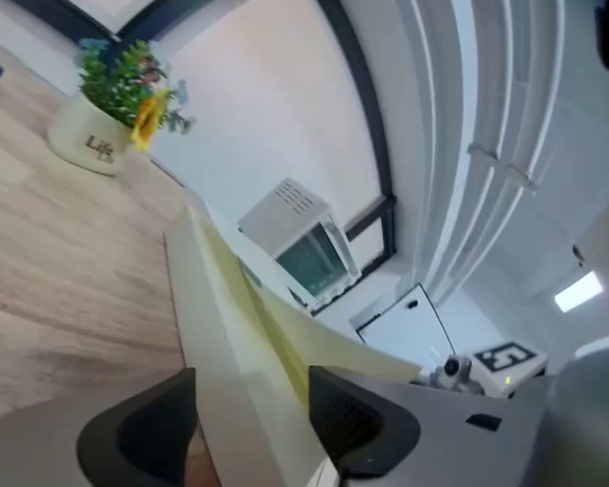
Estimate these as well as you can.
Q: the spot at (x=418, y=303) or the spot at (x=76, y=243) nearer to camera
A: The spot at (x=76, y=243).
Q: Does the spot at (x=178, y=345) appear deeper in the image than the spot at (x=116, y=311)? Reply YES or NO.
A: YES.
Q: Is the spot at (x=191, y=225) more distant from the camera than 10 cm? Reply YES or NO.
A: YES.
